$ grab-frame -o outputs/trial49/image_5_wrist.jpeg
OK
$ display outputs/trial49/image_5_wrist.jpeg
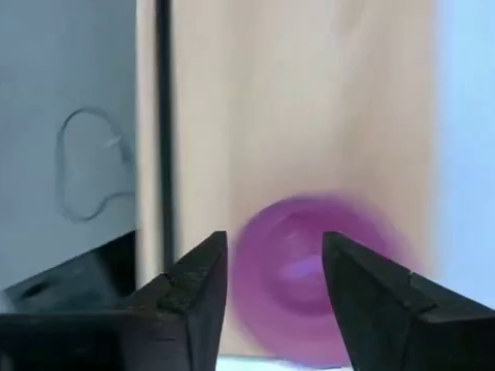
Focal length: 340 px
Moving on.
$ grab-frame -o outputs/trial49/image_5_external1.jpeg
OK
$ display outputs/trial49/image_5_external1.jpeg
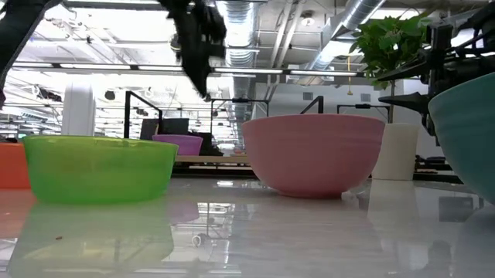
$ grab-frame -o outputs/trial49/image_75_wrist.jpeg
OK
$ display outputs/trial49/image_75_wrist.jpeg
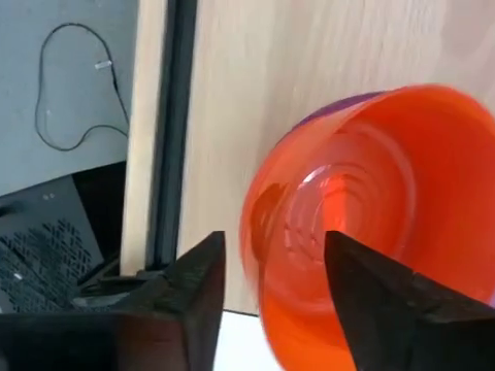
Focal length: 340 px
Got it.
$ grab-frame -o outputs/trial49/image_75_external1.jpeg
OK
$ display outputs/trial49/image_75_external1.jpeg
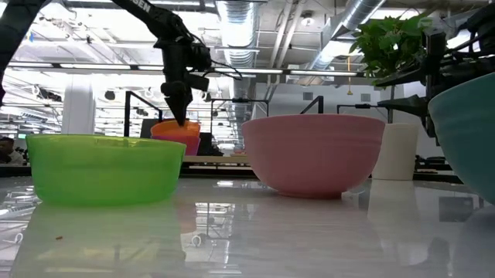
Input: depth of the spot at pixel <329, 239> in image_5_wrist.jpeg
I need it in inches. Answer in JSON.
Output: {"value_in": 3.9}
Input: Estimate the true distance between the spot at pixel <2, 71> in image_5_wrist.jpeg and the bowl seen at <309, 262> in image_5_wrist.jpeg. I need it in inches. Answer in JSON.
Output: {"value_in": 57.4}
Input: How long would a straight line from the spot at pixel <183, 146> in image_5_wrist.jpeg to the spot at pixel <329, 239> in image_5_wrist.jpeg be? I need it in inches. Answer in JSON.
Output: {"value_in": 7.0}
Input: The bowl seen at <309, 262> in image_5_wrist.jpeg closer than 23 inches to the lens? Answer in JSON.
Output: {"value": true}
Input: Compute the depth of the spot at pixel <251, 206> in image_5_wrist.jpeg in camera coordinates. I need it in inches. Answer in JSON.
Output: {"value_in": 10.0}
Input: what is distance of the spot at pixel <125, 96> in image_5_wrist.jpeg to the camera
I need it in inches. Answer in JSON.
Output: {"value_in": 46.3}
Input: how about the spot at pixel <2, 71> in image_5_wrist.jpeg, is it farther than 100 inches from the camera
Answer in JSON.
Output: {"value": false}
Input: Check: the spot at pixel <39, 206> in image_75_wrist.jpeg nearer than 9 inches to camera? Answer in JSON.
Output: {"value": false}
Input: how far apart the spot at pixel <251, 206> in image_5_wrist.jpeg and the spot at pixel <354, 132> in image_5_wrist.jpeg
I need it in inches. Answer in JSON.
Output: {"value_in": 3.7}
